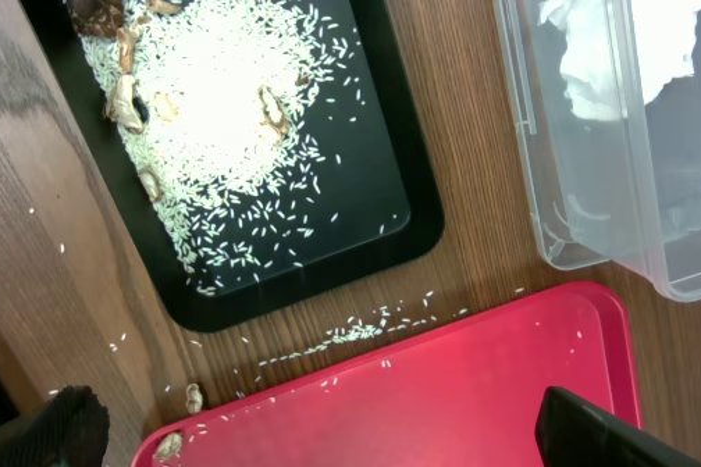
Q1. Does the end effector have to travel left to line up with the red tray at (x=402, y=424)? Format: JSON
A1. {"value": false}

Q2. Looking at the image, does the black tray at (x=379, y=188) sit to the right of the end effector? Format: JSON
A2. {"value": true}

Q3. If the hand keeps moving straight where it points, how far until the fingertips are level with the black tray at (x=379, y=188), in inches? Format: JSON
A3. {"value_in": 9}

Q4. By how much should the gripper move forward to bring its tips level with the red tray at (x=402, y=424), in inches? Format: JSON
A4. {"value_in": 8}

